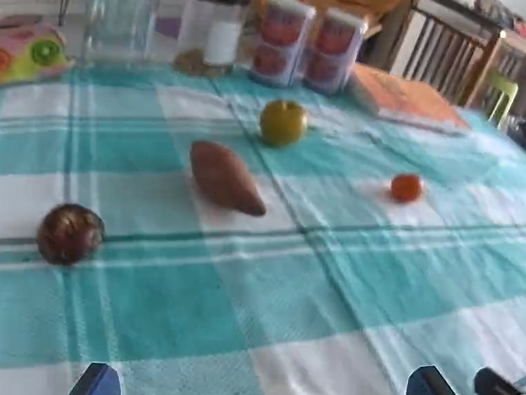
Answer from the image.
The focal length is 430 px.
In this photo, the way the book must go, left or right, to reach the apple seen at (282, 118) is left.
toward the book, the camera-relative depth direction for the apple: farther
